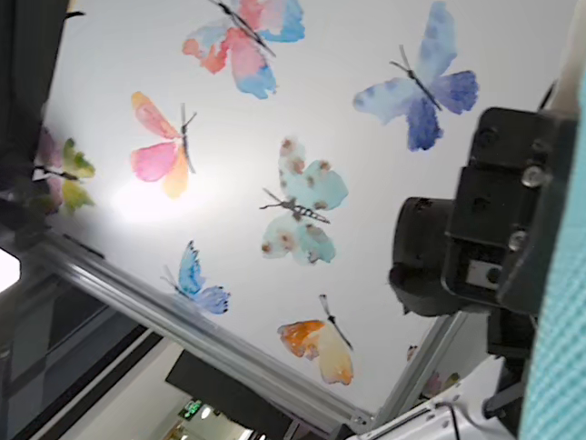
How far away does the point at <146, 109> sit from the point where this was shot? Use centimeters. 81.2 cm
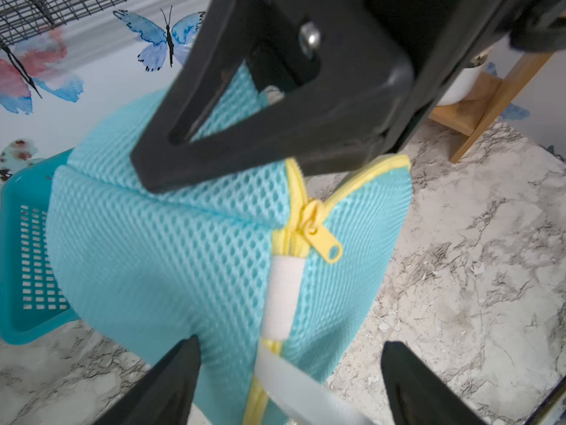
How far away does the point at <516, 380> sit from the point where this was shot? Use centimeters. 30.9 cm
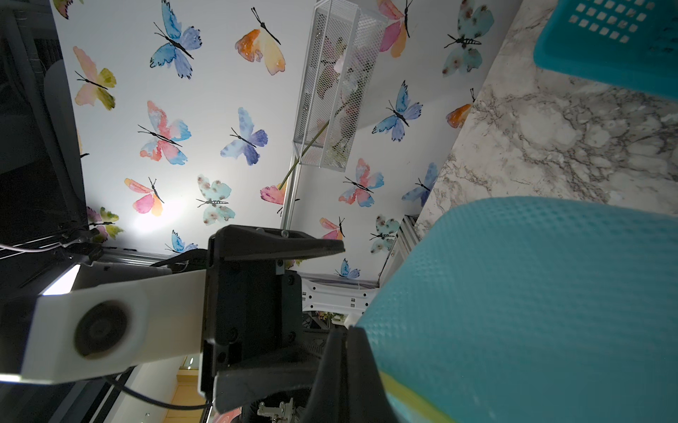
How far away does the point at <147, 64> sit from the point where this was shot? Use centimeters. 54.9 cm
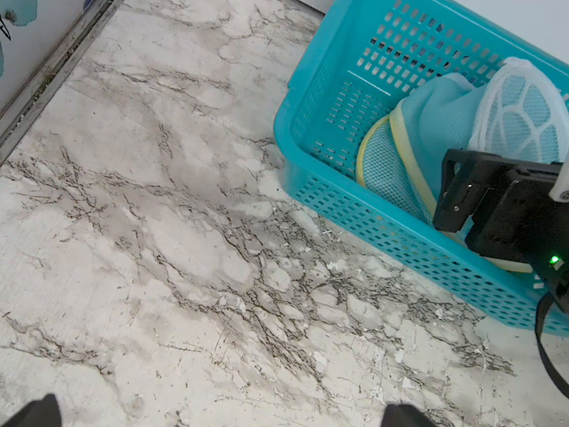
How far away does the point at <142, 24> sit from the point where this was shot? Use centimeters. 40.7 cm
